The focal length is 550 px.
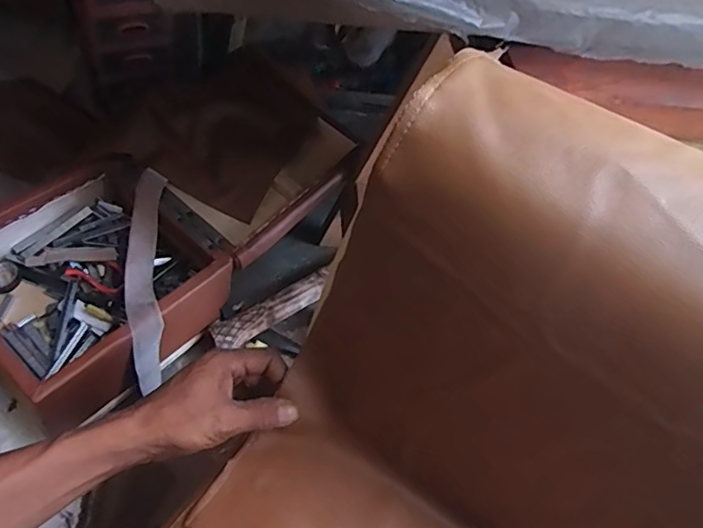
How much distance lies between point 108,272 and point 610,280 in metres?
0.641

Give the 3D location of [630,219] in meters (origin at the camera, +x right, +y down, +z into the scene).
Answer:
(0.133, -0.021, 0.282)

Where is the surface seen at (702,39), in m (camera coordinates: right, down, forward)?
(0.256, -0.165, 0.439)

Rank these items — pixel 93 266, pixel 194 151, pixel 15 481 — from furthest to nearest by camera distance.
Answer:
pixel 194 151 → pixel 93 266 → pixel 15 481

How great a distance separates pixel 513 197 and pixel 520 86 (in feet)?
0.231

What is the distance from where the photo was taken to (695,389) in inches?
11.02

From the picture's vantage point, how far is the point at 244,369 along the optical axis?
0.431 metres

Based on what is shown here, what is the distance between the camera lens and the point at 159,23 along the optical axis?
86.2cm

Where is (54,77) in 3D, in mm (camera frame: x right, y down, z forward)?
(-587, -370, 1026)

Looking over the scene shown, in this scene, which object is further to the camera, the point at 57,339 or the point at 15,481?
the point at 57,339

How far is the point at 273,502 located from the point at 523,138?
307 mm

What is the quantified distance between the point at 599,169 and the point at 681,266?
5.9cm

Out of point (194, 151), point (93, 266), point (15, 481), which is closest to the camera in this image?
point (15, 481)

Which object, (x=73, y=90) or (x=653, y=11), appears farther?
(x=73, y=90)

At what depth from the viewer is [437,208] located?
0.999 ft

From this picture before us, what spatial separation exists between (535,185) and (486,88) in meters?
0.065

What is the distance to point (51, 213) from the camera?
0.738 m

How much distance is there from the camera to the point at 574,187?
0.946 ft

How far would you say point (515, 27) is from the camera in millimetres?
427

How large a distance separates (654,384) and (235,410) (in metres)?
0.266

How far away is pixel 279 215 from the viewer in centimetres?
76.3

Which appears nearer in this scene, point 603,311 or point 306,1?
point 603,311

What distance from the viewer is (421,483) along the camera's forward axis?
16.23 inches
